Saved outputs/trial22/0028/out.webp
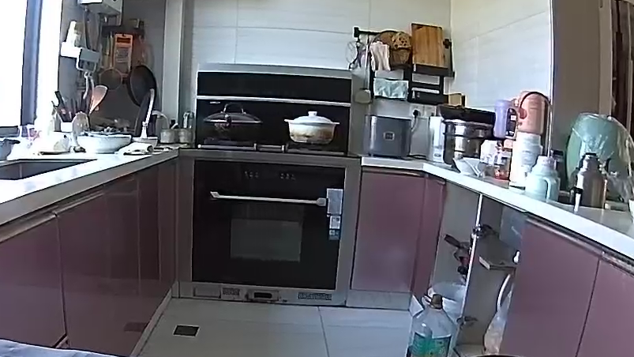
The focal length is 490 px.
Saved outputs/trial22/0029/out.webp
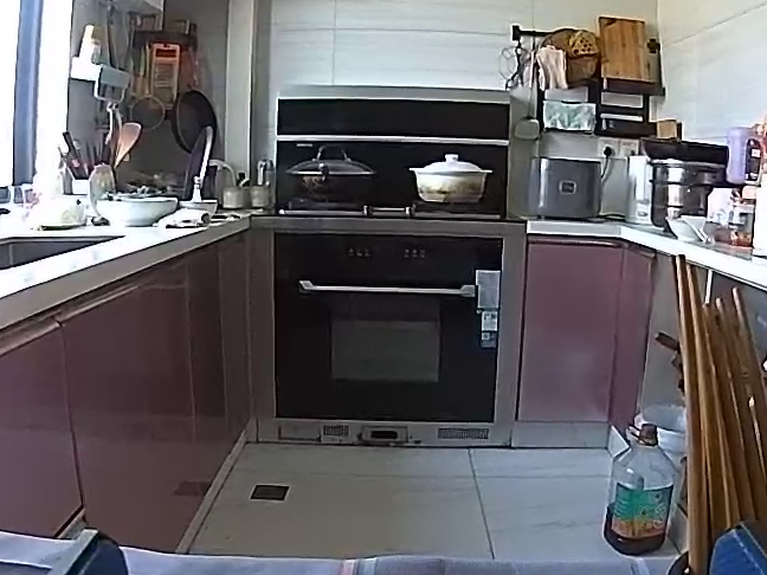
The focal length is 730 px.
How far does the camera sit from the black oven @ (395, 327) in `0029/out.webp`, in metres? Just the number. 2.41
